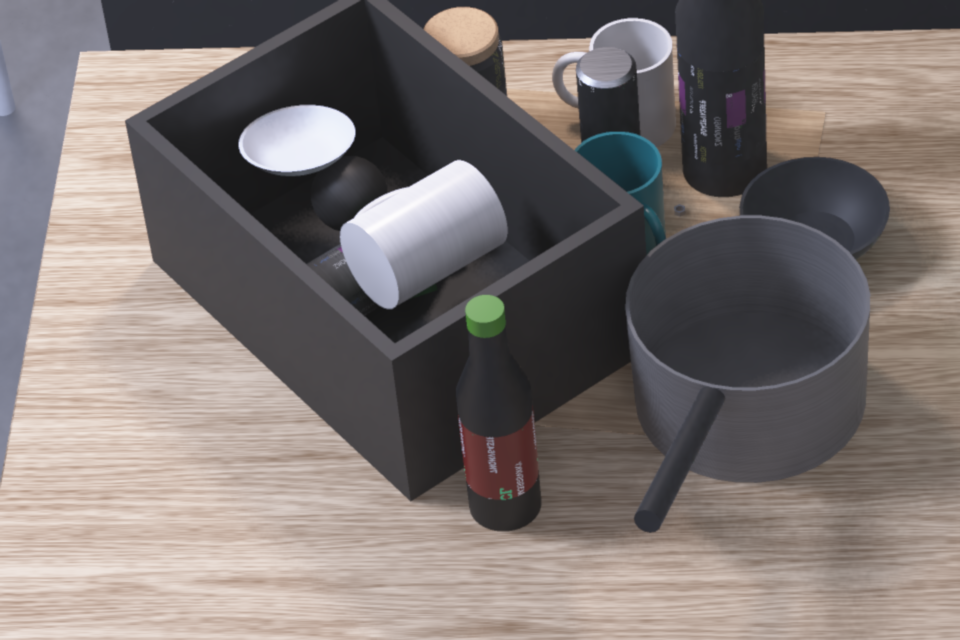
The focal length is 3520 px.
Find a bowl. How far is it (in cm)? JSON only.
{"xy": [822, 199], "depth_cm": 310.1}
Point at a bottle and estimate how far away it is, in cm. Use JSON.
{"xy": [497, 425], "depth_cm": 278.4}
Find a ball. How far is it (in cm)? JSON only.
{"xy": [346, 190], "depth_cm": 301.6}
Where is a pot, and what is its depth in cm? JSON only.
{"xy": [746, 335], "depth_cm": 300.3}
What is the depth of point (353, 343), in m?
2.83
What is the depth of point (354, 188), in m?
3.02
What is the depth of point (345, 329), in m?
2.83
